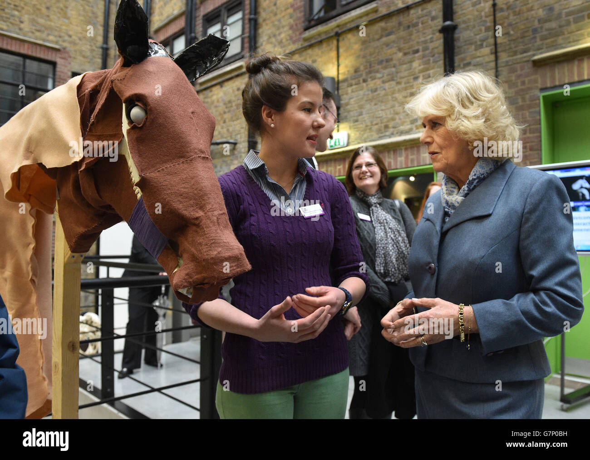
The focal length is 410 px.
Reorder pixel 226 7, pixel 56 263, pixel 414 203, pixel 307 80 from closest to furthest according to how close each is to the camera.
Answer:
pixel 56 263 → pixel 307 80 → pixel 414 203 → pixel 226 7

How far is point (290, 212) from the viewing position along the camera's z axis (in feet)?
4.41

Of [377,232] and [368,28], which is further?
[368,28]

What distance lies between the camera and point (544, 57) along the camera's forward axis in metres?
4.45

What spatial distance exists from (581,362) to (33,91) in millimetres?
5432

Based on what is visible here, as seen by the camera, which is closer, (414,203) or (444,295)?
(444,295)

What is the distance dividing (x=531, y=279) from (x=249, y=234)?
866mm

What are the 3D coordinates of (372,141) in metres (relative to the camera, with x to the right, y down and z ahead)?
(1.14, -1.29, 6.03)

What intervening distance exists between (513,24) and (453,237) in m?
4.57

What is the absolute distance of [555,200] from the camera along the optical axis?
126 centimetres

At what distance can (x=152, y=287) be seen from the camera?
5426 mm

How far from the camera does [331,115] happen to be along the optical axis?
2318 millimetres

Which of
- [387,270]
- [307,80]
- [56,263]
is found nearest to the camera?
[56,263]

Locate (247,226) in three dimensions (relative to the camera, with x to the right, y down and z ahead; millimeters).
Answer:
(-145, -10, 1261)

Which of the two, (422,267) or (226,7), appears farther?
(226,7)

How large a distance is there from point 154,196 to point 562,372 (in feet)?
13.3

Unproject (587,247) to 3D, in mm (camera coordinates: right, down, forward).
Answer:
(2350, 141, 3326)

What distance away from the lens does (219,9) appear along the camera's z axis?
27.8 ft

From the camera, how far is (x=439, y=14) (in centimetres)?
537

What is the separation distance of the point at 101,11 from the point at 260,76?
131 cm

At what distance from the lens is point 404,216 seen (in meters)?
2.81

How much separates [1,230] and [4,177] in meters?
0.15

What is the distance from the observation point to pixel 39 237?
46.1 inches
